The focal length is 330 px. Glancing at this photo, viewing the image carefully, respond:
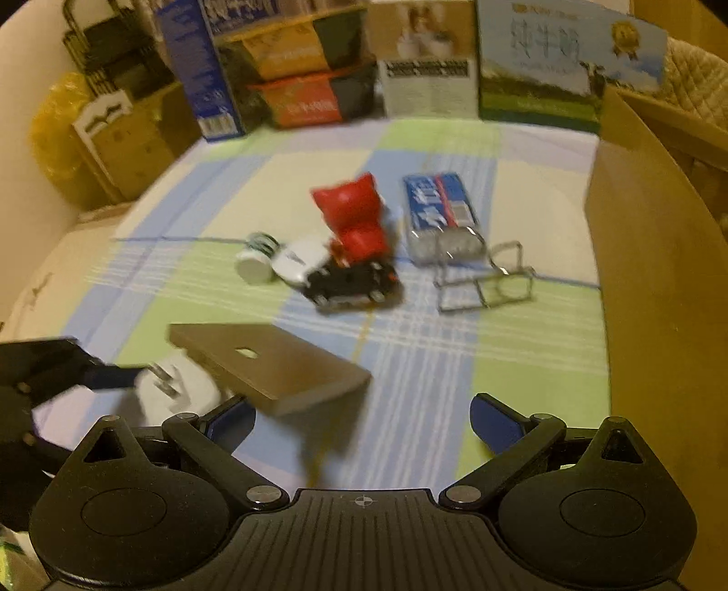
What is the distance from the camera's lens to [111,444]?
0.066 metres

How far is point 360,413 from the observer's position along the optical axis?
189 mm

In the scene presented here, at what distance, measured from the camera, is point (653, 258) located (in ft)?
0.398

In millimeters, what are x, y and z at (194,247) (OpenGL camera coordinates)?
(-172, 69, -315)

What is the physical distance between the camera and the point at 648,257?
128 millimetres

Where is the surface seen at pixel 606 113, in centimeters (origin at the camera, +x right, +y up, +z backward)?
(18.5, 15.4, -17.5)

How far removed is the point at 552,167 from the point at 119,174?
53.52 inches

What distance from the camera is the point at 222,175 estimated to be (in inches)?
15.79

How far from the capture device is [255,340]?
16.6 cm

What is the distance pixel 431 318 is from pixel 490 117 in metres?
0.327

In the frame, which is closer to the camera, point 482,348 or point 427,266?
point 482,348

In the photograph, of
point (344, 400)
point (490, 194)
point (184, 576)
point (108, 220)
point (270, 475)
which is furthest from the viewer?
point (108, 220)

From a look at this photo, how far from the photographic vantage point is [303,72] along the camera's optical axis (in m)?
0.359

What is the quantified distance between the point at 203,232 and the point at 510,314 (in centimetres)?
30.4

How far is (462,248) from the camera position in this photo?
0.771 ft

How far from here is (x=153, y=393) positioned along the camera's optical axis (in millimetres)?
176

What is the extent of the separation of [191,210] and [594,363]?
0.427 meters

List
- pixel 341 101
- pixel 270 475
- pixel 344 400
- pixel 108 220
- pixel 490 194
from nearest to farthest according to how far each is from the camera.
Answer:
pixel 270 475 < pixel 344 400 < pixel 490 194 < pixel 341 101 < pixel 108 220

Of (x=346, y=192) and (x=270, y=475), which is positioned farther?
(x=346, y=192)

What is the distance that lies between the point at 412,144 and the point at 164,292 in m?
0.313

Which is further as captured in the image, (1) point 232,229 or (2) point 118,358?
(1) point 232,229

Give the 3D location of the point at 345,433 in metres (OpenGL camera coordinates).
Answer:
(-0.010, -0.066, -0.183)

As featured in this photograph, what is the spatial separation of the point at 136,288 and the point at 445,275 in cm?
29.9
